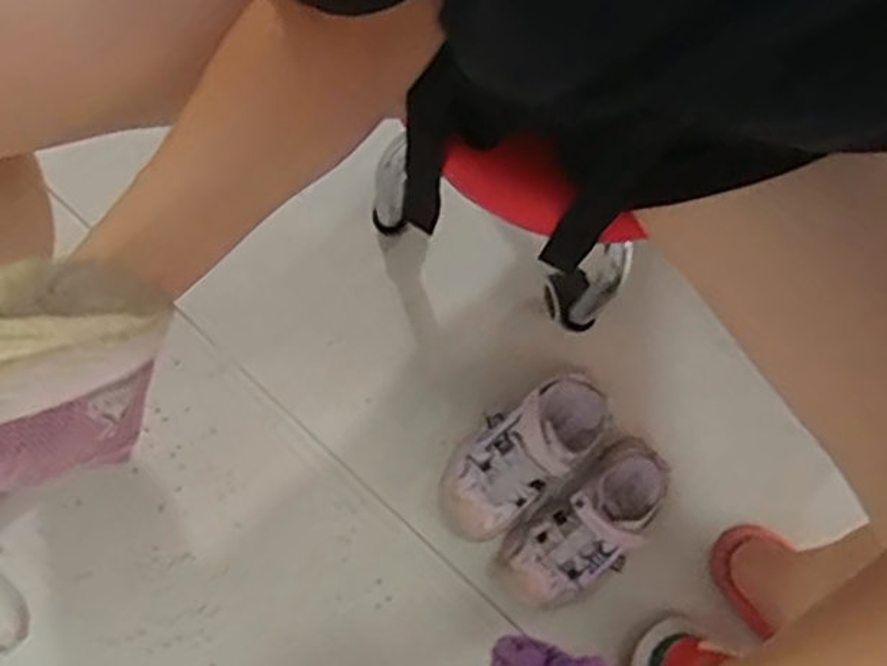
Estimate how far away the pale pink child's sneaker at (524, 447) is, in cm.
81.3
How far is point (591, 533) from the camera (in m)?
0.768
